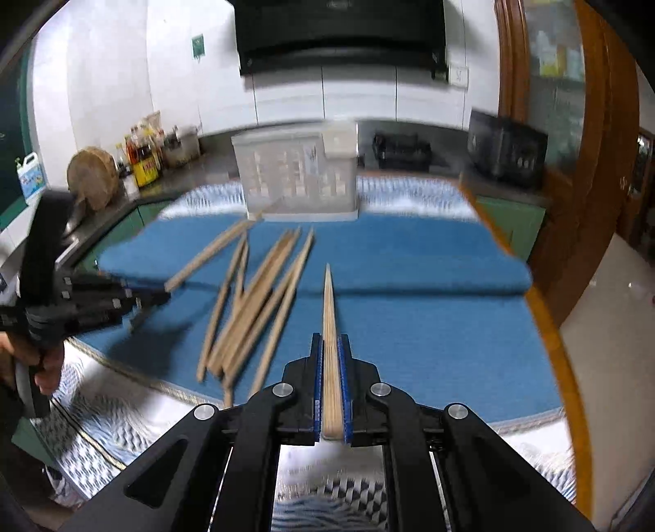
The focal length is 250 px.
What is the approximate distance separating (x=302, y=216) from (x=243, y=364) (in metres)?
0.261

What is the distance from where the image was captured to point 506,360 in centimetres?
19.1

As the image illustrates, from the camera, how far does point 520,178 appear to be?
604mm

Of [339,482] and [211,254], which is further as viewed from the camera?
[211,254]

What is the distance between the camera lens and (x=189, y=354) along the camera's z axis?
8.76 inches

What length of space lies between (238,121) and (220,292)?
1.131m

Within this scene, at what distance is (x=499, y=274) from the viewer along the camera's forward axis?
25.3 centimetres

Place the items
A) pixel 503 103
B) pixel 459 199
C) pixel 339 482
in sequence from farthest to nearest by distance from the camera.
pixel 503 103, pixel 459 199, pixel 339 482

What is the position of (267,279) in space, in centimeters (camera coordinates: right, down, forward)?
(-6.8, 0.1, 28.5)

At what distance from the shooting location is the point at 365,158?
780 millimetres

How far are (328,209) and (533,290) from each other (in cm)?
33.1

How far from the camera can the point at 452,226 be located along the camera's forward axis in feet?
1.187

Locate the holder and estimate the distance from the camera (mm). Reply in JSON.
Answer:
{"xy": [295, 180], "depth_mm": 360}

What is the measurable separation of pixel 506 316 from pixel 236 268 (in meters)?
0.335

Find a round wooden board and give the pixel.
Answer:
[92, 176]

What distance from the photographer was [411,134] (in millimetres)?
962

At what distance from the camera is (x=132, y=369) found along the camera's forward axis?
20.3cm

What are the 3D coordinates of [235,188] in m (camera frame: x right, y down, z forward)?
(-0.216, -0.216, 0.546)

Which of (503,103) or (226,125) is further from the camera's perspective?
(226,125)
